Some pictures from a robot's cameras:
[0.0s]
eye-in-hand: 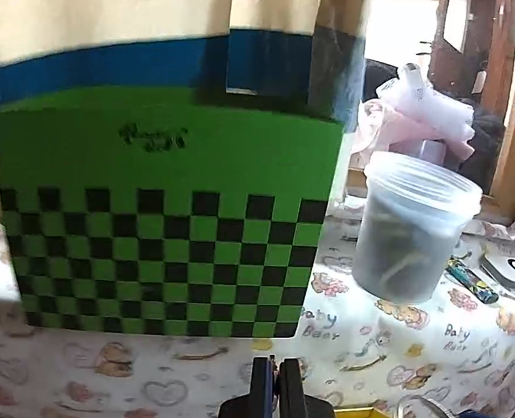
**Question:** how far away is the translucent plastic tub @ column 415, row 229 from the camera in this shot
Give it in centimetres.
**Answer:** Roughly 24 cm from the viewpoint.

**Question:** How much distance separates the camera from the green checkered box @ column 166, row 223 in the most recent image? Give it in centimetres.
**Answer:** Its depth is about 17 cm.

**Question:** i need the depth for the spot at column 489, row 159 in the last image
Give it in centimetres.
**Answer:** Looks like 44 cm.

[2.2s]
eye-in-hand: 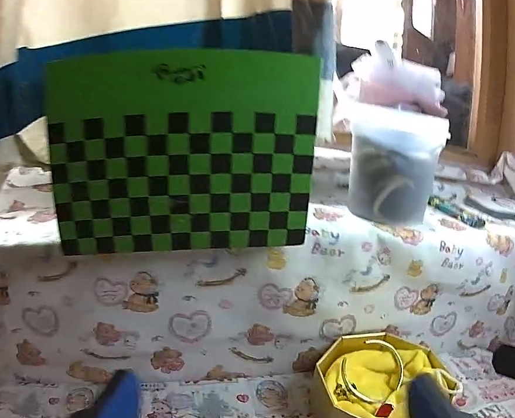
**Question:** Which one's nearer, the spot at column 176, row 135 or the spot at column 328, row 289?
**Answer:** It's the spot at column 176, row 135.

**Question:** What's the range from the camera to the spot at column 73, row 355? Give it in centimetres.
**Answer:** Estimated at 27 cm.

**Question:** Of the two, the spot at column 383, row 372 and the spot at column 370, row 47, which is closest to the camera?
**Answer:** The spot at column 383, row 372, by the look of it.

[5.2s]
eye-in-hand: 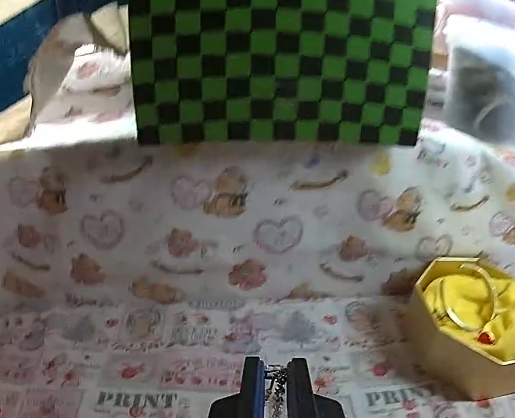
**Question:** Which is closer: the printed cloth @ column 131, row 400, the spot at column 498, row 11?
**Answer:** The printed cloth @ column 131, row 400, it seems.

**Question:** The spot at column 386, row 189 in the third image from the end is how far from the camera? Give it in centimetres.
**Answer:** Somewhere near 25 cm.

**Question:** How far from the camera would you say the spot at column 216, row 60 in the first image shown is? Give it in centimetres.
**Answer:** Depth: 26 cm.

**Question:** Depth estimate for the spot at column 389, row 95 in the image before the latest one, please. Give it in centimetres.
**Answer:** 46 cm from the camera.

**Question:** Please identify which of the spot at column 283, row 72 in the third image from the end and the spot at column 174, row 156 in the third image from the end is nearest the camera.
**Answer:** The spot at column 174, row 156 in the third image from the end is closest.

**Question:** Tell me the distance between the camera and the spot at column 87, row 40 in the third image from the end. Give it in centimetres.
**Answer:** Close to 23 cm.

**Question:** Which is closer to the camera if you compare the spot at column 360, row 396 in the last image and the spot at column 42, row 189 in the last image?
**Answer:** Should be the spot at column 360, row 396 in the last image.

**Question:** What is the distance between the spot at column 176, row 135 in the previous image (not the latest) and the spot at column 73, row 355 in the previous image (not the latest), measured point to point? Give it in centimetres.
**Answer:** It's about 21 cm.

